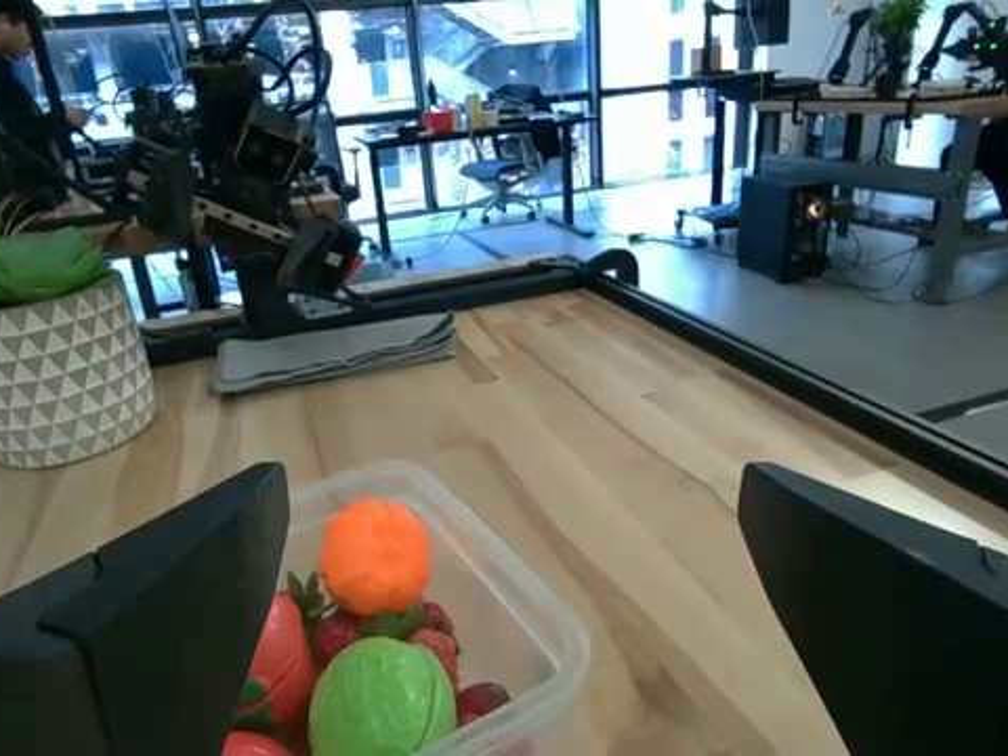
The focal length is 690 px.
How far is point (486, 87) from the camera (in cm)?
446.8
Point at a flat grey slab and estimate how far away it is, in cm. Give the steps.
Pixel: (349, 351)
Edges: (215, 369), (454, 331)
Size in the image = √((454 − 215)² + (369 − 331)²) = 242 px
Real size ≈ 23.0 cm
Distance = focal length × real size / size in the image = 690 × 23.0 / 242 = 65.6 cm
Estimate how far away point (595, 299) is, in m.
0.79
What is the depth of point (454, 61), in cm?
437.9
